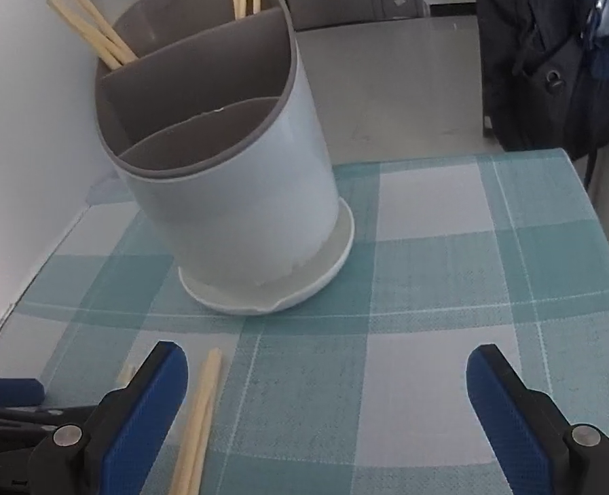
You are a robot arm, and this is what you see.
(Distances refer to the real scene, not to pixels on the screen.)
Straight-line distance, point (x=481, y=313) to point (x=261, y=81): 165 mm.
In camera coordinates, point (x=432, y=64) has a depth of 1515 mm.
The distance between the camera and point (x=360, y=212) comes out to 282 mm.
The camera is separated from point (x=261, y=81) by 208 mm.
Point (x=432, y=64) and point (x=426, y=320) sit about 1589 mm from each other.
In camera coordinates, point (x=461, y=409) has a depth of 163 mm.
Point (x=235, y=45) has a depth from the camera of 195 mm.
